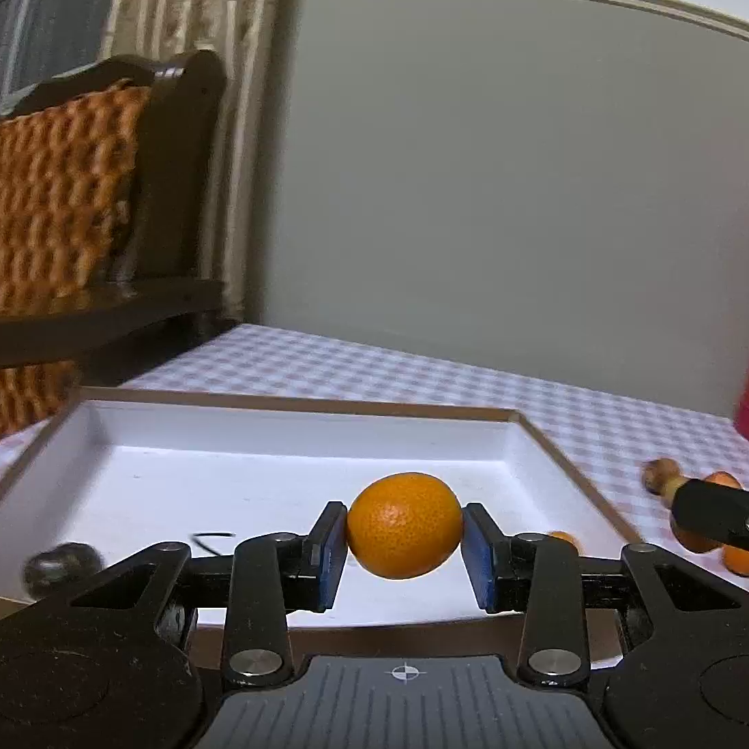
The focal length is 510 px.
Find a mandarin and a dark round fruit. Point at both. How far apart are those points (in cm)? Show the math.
Mandarin: pixel (404, 525), depth ≈ 13.4 cm
Dark round fruit: pixel (62, 563), depth ≈ 17.1 cm
Difference in the image plane ≈ 14.9 cm
Depth difference = 17.1 - 13.4 = 3.7 cm
Distance = √(difference in the image plane² + depth difference²) = √(14.9² + 3.7²) = 15.4 cm
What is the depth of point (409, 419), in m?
0.363
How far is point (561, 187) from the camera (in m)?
0.589
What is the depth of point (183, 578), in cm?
8.5
